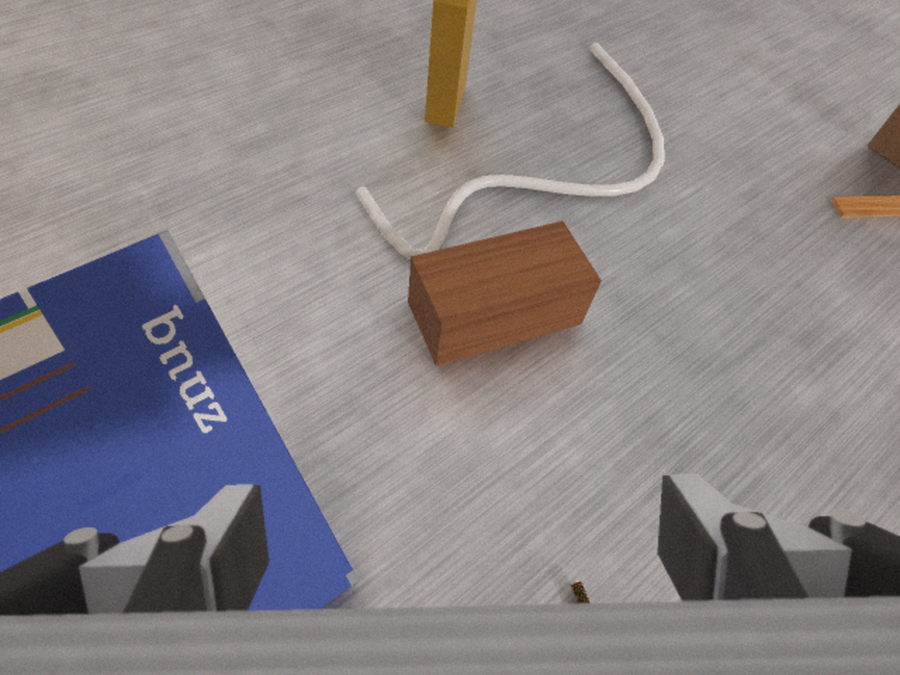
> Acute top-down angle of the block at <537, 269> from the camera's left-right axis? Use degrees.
22
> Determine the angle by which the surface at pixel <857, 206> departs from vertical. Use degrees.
89
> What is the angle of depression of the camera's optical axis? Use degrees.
56
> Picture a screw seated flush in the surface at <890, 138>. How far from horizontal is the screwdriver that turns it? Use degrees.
0
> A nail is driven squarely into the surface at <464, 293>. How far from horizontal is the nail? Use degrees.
90
